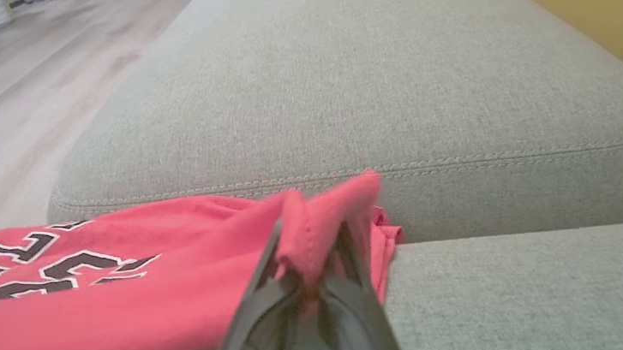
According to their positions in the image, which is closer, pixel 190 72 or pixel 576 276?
pixel 576 276

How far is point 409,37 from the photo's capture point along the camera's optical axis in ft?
1.405

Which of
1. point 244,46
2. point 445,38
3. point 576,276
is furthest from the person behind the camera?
point 244,46

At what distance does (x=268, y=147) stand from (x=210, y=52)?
0.677 ft

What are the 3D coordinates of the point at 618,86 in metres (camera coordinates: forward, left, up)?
(0.339, -0.246, 0.071)

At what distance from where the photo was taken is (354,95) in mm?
358

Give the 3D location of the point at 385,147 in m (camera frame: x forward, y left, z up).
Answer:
(0.318, -0.055, 0.020)

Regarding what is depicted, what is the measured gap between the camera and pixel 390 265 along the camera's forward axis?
20.3 centimetres

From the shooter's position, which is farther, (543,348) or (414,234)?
(414,234)

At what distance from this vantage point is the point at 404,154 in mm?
314

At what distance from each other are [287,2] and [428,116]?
0.345m

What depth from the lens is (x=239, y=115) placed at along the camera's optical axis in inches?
14.25

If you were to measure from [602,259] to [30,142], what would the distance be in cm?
143.0

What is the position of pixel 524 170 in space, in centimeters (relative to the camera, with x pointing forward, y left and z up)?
(30.4, -15.3, 0.3)

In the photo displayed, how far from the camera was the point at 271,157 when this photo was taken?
0.327 meters

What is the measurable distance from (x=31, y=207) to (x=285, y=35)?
0.812 m

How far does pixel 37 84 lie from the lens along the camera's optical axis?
1665 millimetres

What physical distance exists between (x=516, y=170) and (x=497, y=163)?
14mm

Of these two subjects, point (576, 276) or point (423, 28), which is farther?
point (423, 28)

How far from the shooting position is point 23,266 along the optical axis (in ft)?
0.657

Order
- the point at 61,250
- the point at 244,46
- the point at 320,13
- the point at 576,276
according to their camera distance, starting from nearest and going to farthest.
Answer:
the point at 576,276
the point at 61,250
the point at 244,46
the point at 320,13

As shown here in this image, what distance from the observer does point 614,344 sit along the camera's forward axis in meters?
0.143

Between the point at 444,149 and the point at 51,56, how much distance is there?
218.4cm
